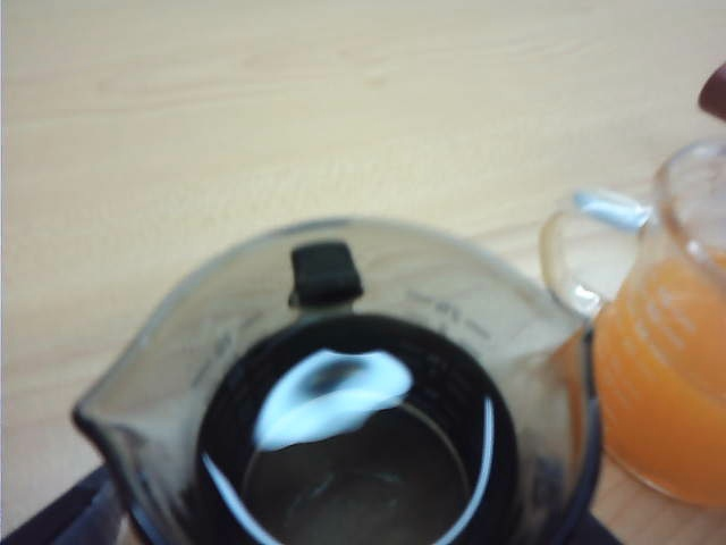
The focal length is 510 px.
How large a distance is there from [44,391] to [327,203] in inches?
3.93

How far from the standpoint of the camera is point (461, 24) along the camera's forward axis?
29.5cm

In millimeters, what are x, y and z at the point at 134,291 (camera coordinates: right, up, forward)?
(-69, -5, 150)

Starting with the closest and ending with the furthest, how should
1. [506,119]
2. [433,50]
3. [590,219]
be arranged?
[590,219], [506,119], [433,50]

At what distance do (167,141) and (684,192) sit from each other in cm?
17.7

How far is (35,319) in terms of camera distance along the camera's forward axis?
0.141 m

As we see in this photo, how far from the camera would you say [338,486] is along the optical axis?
105 mm

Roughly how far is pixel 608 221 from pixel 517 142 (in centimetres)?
5.3

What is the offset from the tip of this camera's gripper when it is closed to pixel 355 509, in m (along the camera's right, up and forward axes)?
(0.006, -0.008, 0.007)

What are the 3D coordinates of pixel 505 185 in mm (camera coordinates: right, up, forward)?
(50, 33, 193)

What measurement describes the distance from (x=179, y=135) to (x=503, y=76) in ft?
0.505

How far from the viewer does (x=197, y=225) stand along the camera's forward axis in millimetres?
170

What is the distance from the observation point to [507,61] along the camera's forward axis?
0.868ft

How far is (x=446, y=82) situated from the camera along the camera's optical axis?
9.72 inches

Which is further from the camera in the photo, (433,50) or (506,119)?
(433,50)

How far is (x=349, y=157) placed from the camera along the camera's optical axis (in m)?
0.201

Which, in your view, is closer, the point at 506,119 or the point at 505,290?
the point at 505,290

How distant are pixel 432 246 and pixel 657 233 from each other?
77 millimetres

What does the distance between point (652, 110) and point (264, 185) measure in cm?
17.9

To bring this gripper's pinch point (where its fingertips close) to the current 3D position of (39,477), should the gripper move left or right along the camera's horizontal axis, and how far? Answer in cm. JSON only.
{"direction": "left", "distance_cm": 6.3}

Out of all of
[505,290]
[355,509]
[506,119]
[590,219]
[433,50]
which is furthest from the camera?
[433,50]

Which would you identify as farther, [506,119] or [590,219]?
[506,119]

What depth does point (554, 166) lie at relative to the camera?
202mm

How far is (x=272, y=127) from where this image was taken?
213 mm

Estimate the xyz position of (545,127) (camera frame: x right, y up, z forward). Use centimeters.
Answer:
(7.4, 6.3, 22.2)

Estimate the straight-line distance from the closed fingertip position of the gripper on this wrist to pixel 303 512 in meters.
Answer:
0.009
